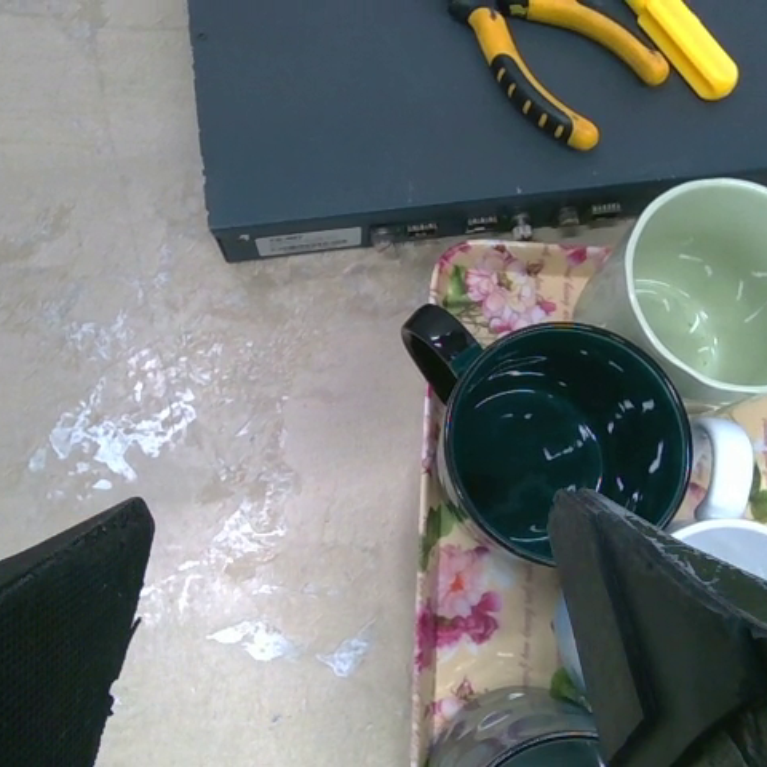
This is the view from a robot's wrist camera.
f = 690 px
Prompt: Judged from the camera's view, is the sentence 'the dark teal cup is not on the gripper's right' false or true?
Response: False

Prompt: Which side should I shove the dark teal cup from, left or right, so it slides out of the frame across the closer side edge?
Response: Left

